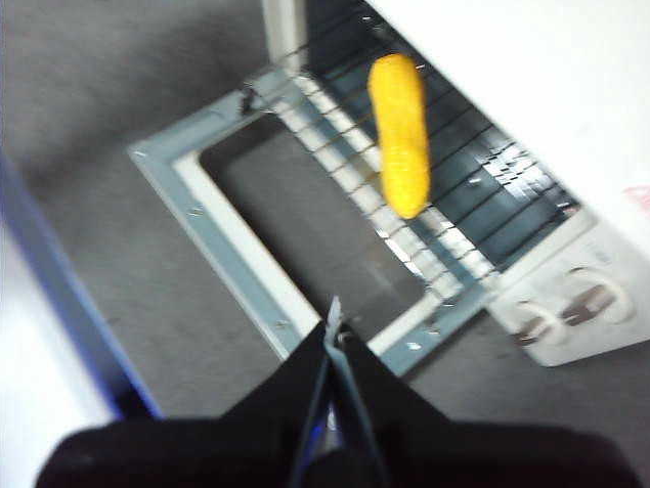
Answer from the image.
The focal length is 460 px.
The z-distance from the camera to the corn at <399, 132> is 33.3 cm.
Between the spot at pixel <470, 20> and the corn at <399, 132>, the distance is 9.3 cm.
The spot at pixel <311, 353> has a depth from the camera of 10.5 cm.
The image puts the spot at pixel <283, 383> at a depth of 9.2 cm.
The z-distance from the camera to the spot at pixel <470, 20> is 25.5 cm.
When the spot at pixel <302, 250> and the spot at pixel <295, 346> are compared by distance to the camera, the closer is the spot at pixel <295, 346>.
